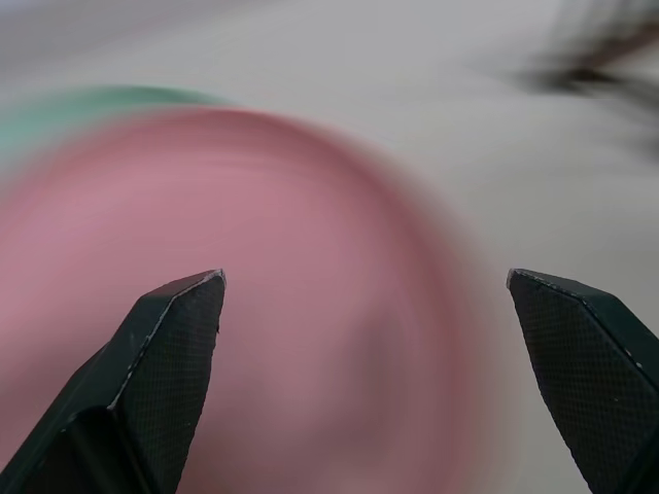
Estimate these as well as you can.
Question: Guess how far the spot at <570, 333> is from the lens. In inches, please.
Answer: Approx. 3.0 in.

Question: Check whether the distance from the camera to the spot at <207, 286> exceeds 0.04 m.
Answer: Yes.

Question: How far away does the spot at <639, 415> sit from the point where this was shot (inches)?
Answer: Approx. 2.4 in.

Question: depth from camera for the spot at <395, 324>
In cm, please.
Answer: Approx. 16.0 cm.

